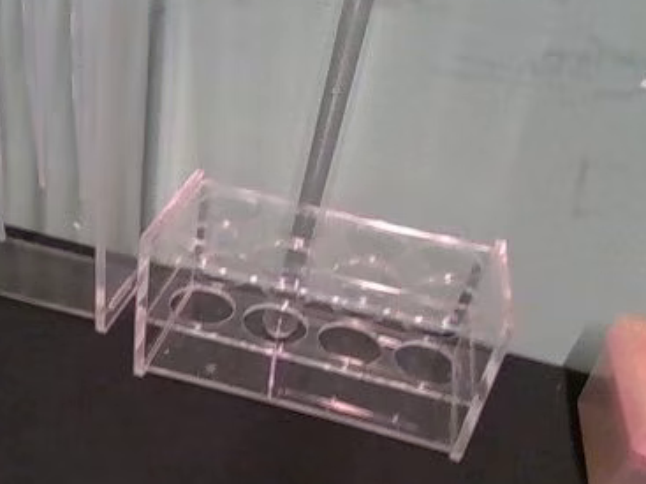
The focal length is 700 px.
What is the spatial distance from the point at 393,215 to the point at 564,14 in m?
0.115

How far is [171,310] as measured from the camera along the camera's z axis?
0.331m

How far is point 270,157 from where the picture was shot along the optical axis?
35.6 cm

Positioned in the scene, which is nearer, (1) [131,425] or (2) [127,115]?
(1) [131,425]

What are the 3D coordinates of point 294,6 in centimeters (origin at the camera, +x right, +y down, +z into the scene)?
(-1.3, -10.5, 32.1)

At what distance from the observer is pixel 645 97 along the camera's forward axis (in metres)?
0.313

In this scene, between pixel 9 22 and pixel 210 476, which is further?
pixel 9 22

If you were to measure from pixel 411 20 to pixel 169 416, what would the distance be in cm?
20.2

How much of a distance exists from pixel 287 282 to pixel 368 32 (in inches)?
5.10

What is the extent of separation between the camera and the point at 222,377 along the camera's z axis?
317 millimetres

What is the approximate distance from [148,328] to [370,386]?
10.9cm

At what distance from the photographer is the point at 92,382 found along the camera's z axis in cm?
30.0

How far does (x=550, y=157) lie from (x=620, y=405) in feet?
0.375

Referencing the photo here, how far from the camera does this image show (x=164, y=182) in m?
0.373

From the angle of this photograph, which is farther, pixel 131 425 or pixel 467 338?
pixel 467 338

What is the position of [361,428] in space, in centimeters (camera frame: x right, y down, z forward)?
(1.7, 8.4, 30.9)

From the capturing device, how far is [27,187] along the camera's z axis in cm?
38.8

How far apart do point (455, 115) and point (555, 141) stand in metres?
0.046

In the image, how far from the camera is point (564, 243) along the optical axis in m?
0.350

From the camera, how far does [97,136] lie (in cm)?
33.4

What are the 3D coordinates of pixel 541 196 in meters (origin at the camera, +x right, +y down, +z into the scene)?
(0.102, -0.021, 0.341)
